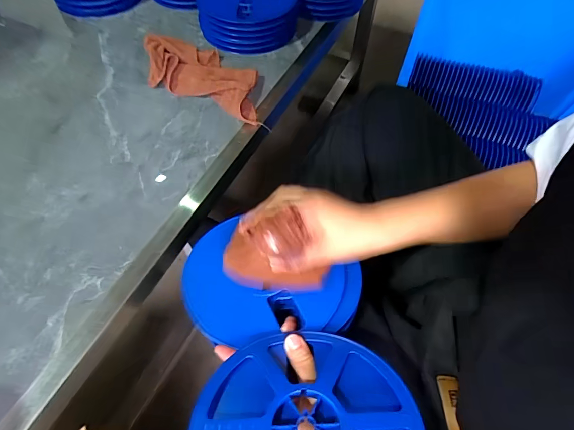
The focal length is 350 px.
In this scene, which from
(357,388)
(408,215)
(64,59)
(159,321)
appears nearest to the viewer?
(357,388)

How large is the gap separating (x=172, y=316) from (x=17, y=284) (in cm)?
39.7

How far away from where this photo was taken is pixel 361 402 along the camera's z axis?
0.29 meters

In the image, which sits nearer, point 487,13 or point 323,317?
point 323,317

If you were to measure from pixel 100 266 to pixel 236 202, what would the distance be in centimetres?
57.6

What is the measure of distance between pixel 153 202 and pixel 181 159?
0.08 metres

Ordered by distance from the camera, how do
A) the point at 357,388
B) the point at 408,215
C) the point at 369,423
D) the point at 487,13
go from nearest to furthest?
the point at 369,423 < the point at 357,388 < the point at 408,215 < the point at 487,13

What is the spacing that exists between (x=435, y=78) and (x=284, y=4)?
0.45 m

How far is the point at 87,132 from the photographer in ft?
1.66

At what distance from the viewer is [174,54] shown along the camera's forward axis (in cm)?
56.3

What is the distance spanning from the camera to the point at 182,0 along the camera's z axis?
2.194ft

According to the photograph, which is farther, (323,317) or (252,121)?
(252,121)

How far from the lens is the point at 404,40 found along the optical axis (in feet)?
4.89

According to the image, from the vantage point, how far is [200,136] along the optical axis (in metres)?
0.51

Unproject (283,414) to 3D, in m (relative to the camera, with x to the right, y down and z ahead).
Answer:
(-0.003, 0.165, 0.288)

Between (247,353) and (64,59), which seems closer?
(247,353)

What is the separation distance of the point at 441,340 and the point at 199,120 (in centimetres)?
43.3

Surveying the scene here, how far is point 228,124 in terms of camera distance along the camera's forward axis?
0.53 meters

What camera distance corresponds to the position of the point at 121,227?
428 mm

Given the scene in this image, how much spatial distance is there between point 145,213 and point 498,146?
795 mm

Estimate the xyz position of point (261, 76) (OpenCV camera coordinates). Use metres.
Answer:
(-0.044, -0.235, 0.588)

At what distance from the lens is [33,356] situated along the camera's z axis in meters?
0.35

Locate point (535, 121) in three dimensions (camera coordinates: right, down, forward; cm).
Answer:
(58.8, -22.1, 82.5)
